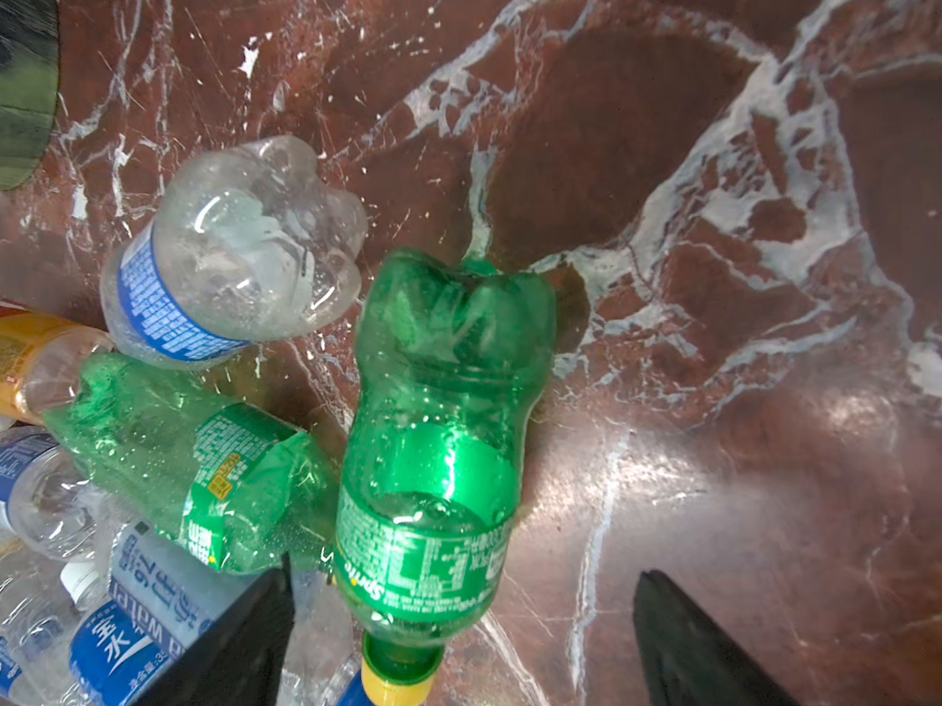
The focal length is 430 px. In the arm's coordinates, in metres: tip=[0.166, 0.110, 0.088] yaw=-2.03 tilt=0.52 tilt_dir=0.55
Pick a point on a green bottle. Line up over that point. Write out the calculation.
Green bottle: pixel (430, 463)
Spot straight below the gripper: (509, 499)
Gap right in the picture ≈ -0.019 m
Gap up in the picture ≈ 0.013 m
Picture right, in the arm's axes = (cos(yaw), sin(yaw)) = (cos(-2.03), sin(-2.03)) = (-0.443, -0.896)
Picture up, in the arm's axes = (-sin(yaw), cos(yaw)) = (0.896, -0.443)
Move = gap right * picture right + gap up * picture up = -0.019 * (-0.443, -0.896) + 0.013 * (0.896, -0.443) = (0.020, 0.011) m
Goal = tip + move = (0.166, 0.110) + (0.020, 0.011) = (0.186, 0.121) m
Length of the move = sqrt(0.020^2 + 0.011^2) = 0.023 m
Lined up already (within 0.02 m)? 0.023 >= 0.02, so no
